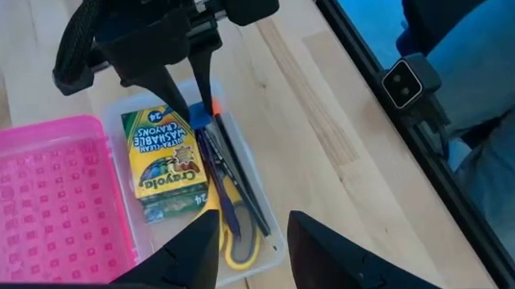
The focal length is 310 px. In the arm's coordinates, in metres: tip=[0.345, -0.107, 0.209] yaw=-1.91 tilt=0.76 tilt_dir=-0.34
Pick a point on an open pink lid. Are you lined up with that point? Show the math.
Open pink lid: at (41, 207)
Going straight down, the gripper lands at: (237, 278)
Error right in the picture ≈ -0.203 m
Error up in the picture ≈ 0.067 m
Picture right, in the arm's axes = (cos(yaw), sin(yaw)) = (cos(-1.91), sin(-1.91)) = (-0.333, -0.943)
Picture up, in the arm's axes = (-sin(yaw), cos(yaw)) = (0.943, -0.333)
Move = error right × picture right + error up × picture up = -0.203 × (-0.333, -0.943) + 0.067 × (0.943, -0.333) = (0.131, 0.169) m
Target = tip + move = (0.345, -0.107) + (0.131, 0.169) = (0.476, 0.062) m
Length of the move = √(0.131² + 0.169²) = 0.214 m
Lined up (within 0.02 m)? 0.214 ≥ 0.02, so no
